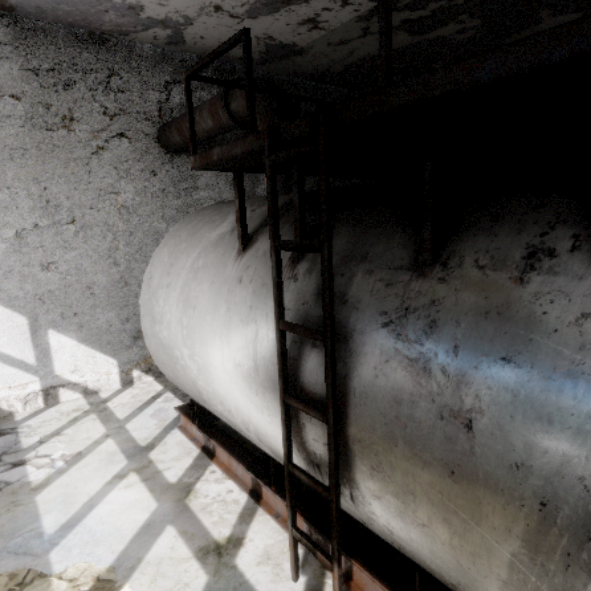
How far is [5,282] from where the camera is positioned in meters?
8.15

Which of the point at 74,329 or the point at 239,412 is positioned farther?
the point at 74,329

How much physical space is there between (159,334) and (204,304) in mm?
1560

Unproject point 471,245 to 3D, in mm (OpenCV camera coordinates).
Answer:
(1060, -290, 2474)

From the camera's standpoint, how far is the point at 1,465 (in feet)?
21.2

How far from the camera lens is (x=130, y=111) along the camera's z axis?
29.7 feet

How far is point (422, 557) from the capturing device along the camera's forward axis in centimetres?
271

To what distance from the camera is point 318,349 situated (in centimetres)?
316

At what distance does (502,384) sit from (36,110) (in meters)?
9.10

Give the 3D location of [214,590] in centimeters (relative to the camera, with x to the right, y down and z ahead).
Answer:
(-75, 278, 390)

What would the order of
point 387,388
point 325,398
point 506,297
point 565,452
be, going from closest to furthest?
1. point 565,452
2. point 506,297
3. point 387,388
4. point 325,398

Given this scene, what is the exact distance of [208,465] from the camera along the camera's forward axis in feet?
19.8

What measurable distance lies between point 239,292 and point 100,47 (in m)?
7.03

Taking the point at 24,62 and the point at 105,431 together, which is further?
the point at 24,62

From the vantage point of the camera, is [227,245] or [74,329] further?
[74,329]

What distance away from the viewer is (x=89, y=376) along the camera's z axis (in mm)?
9052

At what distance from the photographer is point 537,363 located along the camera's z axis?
1882mm

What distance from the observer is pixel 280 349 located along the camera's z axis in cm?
330

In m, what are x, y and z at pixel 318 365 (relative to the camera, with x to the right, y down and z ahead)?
(0.18, 0.53, 3.13)

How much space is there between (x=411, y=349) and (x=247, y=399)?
7.12ft

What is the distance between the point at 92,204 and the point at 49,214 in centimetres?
74

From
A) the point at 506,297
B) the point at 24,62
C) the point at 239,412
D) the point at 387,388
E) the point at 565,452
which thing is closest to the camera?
the point at 565,452

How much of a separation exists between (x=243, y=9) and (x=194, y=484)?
766cm
